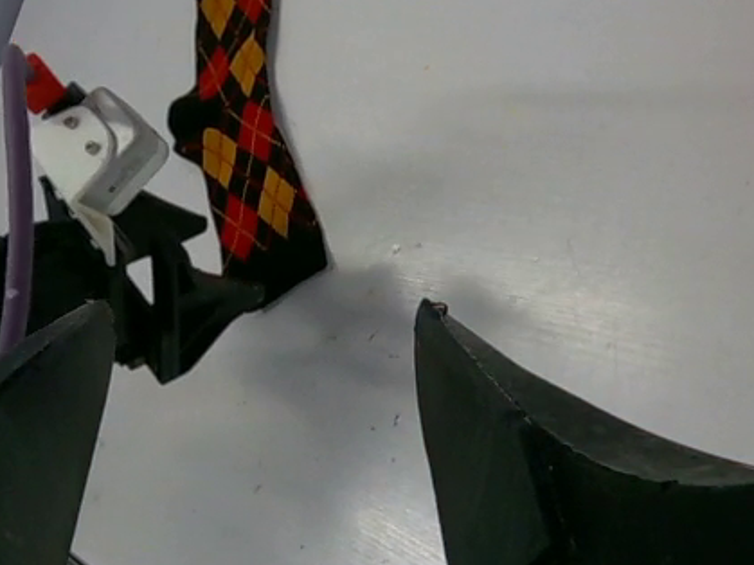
Fingertips to the black-red-orange sock: how far? No need to be exact.

16 inches from the fingertips.

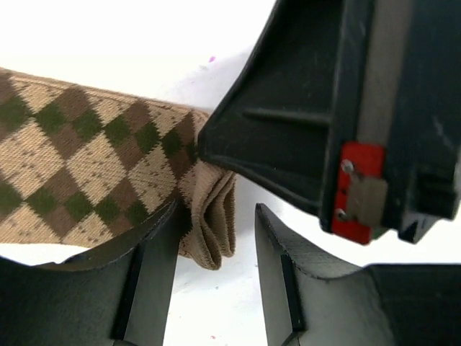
Fingertips to the tan argyle sock: how far? No need to be exact.

3 inches from the fingertips.

